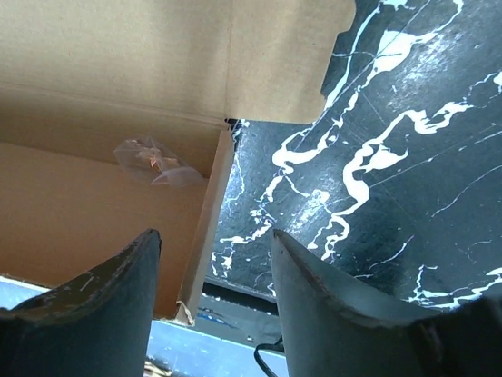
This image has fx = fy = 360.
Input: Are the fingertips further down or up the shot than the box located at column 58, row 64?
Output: Down.
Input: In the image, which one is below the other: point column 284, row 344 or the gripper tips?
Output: Point column 284, row 344.
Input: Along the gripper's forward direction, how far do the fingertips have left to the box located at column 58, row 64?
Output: 8.7 centimetres.
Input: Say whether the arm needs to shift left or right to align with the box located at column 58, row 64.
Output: Left.
